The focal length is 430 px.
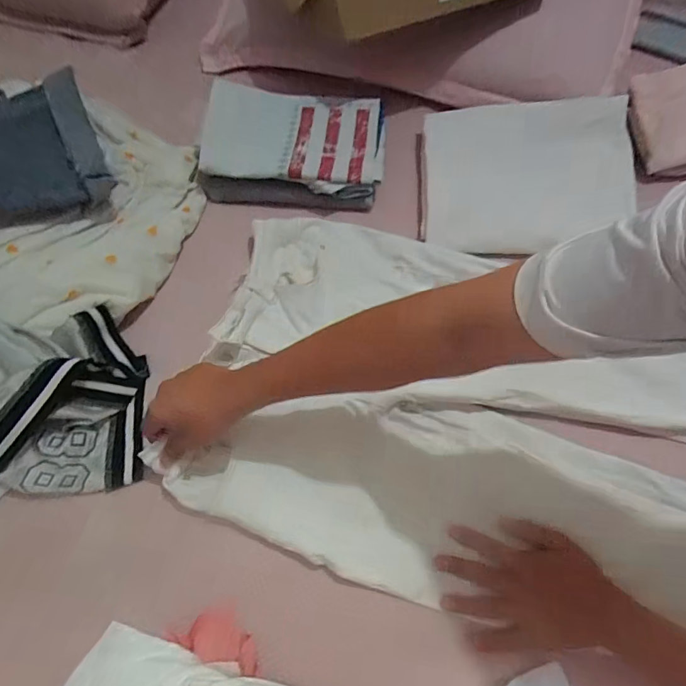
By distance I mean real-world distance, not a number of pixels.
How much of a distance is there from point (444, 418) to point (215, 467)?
0.272 meters

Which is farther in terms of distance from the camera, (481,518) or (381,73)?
(381,73)

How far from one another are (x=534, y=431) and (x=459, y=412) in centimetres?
8.7

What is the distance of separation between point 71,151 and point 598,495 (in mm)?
800

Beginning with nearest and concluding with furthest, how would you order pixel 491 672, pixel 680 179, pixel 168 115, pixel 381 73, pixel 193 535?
pixel 491 672
pixel 193 535
pixel 680 179
pixel 381 73
pixel 168 115

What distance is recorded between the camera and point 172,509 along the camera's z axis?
49.6cm

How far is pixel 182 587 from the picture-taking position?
0.463 m

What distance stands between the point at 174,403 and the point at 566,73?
0.869m

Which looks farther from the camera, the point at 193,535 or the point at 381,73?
the point at 381,73

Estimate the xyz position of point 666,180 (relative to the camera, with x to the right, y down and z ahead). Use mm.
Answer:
(458, -231, 604)

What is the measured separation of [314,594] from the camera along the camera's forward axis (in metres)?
0.437

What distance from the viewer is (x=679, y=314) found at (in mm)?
215

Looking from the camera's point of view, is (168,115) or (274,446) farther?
(168,115)

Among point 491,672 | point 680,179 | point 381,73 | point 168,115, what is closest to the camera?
point 491,672

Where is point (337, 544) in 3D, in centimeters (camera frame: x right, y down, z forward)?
(-0.6, 21.1, 44.5)

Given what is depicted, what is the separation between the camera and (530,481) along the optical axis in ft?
1.579

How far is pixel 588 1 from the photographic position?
64.6 cm

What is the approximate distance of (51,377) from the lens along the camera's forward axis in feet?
1.607

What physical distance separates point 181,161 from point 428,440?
0.551 meters

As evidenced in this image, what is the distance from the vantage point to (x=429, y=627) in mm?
428

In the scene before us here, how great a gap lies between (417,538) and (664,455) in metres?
0.298

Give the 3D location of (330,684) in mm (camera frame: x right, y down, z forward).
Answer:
(-12, 331, 413)

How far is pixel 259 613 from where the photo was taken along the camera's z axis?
43.3 cm
